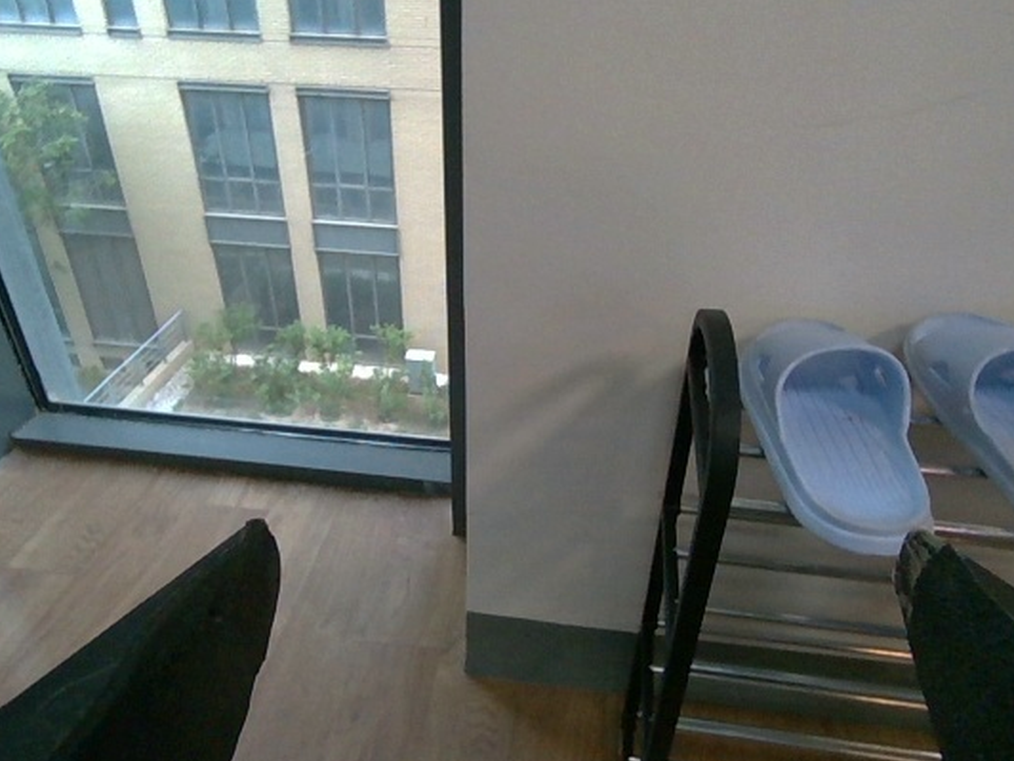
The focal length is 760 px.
### If you faced the camera, which of your ears, left or right, would be farther from the pale blue slide slipper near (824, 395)?
Right.

### Moving the pale blue slide slipper away from the photo's centre by pulling: which side is the puller on, left or right?
Right.

